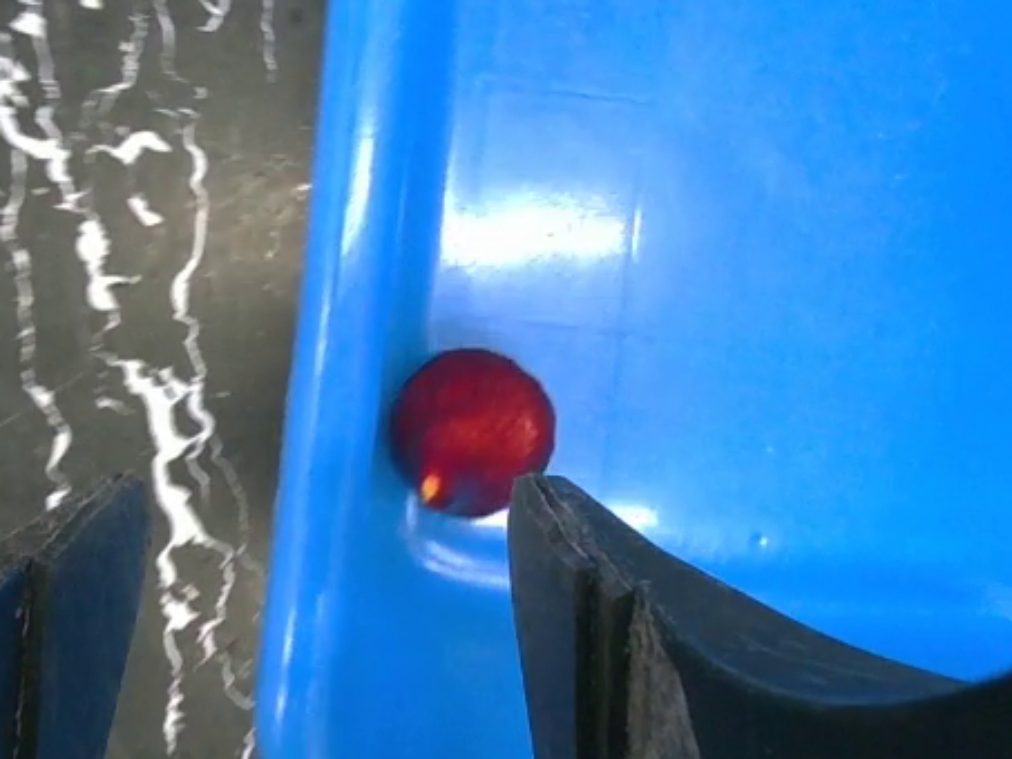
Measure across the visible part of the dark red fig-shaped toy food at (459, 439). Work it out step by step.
Actual span ≈ 4.8 cm
Opposite edges: (414, 485), (526, 373)
Span in pixels = √((526 − 414)² + (485 − 373)²) = 158 px
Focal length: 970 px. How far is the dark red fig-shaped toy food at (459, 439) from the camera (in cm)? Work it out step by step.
Distance = focal length × actual span / span in pixels = 970 × 4.8 / 158 = 29.5 cm
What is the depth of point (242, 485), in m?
0.317
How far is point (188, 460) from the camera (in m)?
0.316
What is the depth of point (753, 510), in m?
0.324
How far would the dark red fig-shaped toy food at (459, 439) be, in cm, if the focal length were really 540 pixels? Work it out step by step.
Distance = focal length × actual span / span in pixels = 540 × 4.8 / 158 = 16.4 cm
